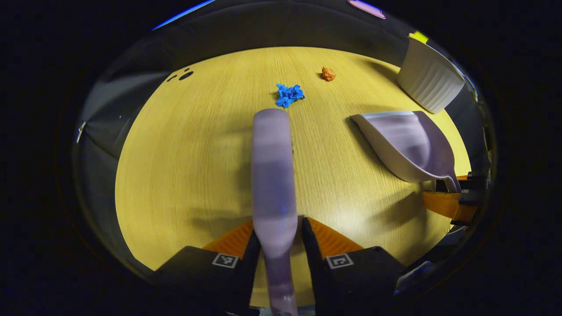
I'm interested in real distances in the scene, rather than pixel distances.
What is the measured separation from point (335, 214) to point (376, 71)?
0.46 metres

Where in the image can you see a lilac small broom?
[271, 166]

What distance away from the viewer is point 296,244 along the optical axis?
0.13m

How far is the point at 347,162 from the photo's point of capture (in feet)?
0.54

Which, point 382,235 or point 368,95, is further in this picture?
point 368,95

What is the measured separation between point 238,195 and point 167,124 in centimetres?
22.2

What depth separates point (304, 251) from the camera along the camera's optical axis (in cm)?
12.5

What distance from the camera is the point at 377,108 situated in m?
0.20

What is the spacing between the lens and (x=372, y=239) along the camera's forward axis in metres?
0.12

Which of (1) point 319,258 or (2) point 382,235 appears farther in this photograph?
(2) point 382,235

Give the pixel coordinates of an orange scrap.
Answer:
(327,73)

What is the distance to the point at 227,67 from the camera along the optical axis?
0.27 metres

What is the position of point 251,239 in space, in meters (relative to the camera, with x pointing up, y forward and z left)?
(-0.073, 0.097, 0.024)

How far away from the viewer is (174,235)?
0.13 meters

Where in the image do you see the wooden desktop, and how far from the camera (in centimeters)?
[184,154], 17.5 centimeters

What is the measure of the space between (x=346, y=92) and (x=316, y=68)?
0.362ft

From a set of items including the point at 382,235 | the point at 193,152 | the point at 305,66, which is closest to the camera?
the point at 382,235

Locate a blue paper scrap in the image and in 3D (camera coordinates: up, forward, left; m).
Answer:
(289, 95), at (0.117, 0.197, -0.013)

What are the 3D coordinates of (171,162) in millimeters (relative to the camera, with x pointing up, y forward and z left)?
(-2, 170, 169)

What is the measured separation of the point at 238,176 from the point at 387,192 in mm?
196

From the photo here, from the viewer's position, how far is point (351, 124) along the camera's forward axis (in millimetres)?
186
